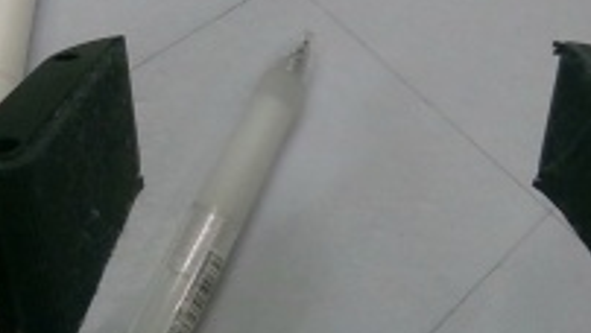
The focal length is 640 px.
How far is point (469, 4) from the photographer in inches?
6.84

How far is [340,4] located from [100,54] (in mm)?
88

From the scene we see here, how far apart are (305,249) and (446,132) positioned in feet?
0.151

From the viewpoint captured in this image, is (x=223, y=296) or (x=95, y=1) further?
(x=95, y=1)

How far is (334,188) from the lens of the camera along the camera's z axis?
14.6 centimetres

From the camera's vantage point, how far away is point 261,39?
0.539 feet

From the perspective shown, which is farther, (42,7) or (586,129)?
(42,7)

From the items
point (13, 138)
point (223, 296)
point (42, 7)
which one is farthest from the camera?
point (42, 7)

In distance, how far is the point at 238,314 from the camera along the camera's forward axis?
0.132 metres

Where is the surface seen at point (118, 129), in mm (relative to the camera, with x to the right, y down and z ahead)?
(-29, -6, 103)

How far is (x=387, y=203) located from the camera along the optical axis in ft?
0.477

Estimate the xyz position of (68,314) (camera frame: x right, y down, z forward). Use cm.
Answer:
(-3.0, 2.0, 8.5)

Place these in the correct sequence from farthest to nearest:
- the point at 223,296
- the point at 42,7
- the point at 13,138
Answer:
the point at 42,7, the point at 223,296, the point at 13,138

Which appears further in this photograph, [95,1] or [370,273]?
[95,1]

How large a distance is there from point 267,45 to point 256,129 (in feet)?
0.100

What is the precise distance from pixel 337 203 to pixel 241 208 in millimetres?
23

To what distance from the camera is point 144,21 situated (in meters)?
0.164

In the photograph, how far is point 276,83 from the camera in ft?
0.494

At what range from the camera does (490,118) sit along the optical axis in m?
0.157

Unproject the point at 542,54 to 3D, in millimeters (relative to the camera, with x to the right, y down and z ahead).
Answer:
(66, -30, 168)

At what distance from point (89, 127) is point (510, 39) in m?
0.120

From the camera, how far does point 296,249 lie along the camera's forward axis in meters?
0.139
